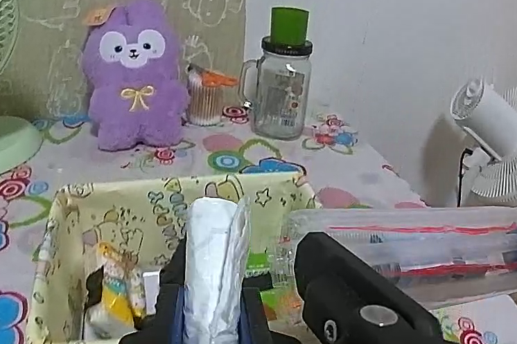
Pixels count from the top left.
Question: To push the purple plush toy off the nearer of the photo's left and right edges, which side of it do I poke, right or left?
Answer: right

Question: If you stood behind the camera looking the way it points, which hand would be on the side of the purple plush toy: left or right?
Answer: left

